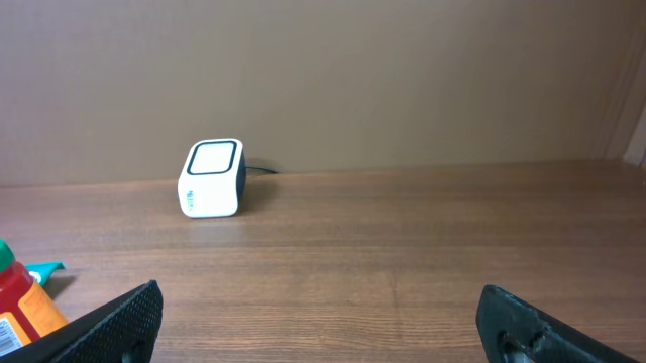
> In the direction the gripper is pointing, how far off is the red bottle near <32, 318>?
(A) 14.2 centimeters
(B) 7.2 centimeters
B
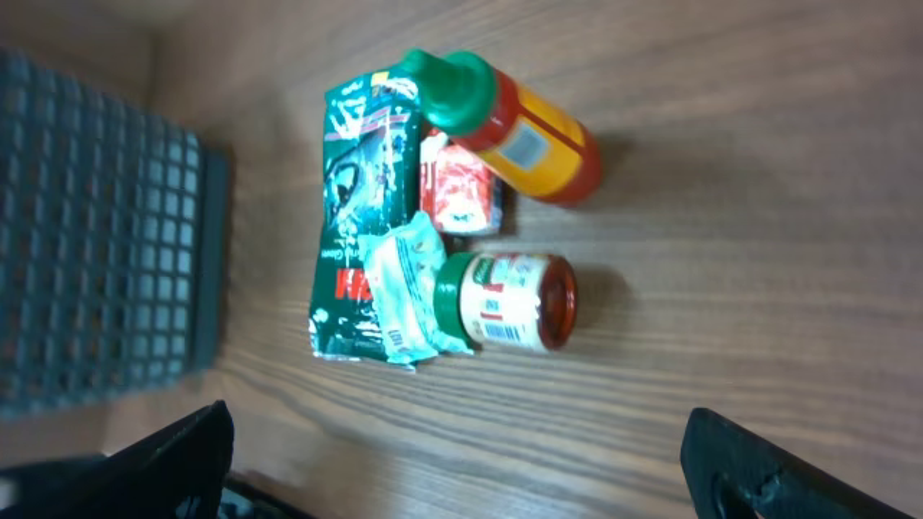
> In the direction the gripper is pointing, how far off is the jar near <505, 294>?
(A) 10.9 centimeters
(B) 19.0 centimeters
B
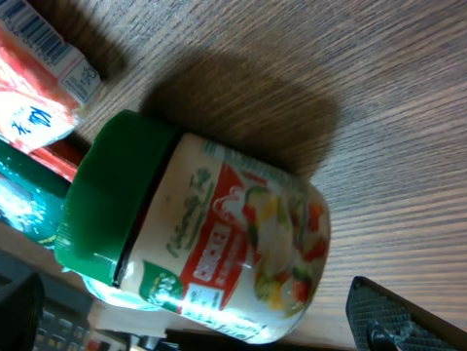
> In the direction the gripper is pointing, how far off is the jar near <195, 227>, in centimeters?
1.1 centimeters
